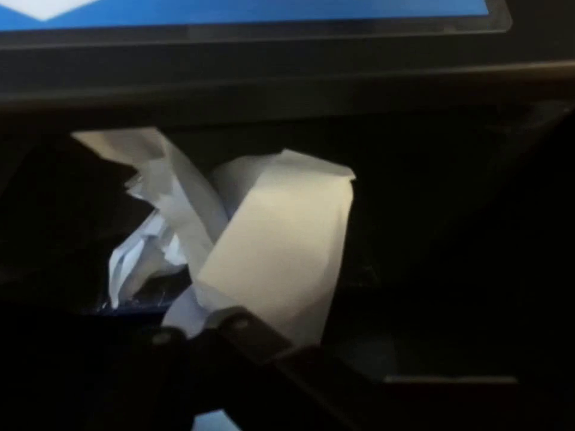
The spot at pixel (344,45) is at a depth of 14.2 cm.
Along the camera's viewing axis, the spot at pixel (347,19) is 14.6 cm out.
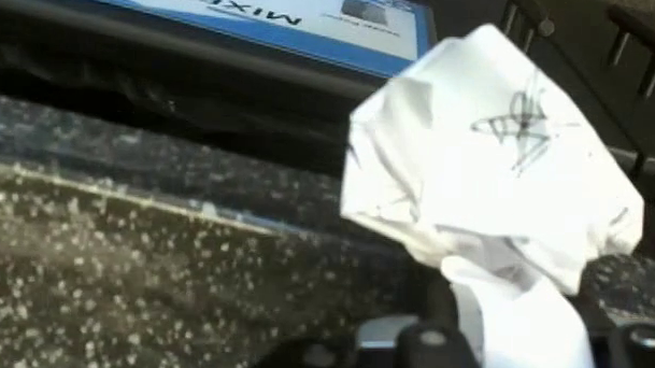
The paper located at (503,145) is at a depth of 15.2 cm.
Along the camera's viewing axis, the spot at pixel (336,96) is 35.0 cm out.
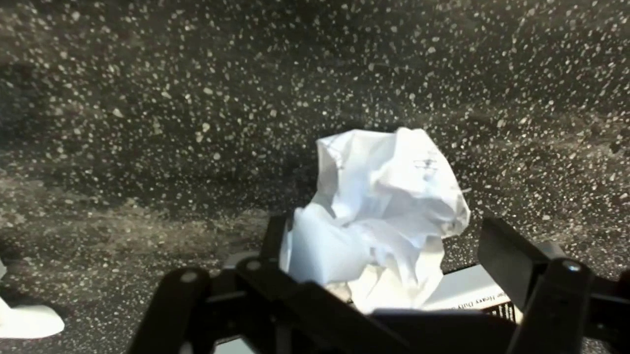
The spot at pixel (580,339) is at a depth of 7.7 cm.
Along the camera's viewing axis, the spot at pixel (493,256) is 14.7 cm out.
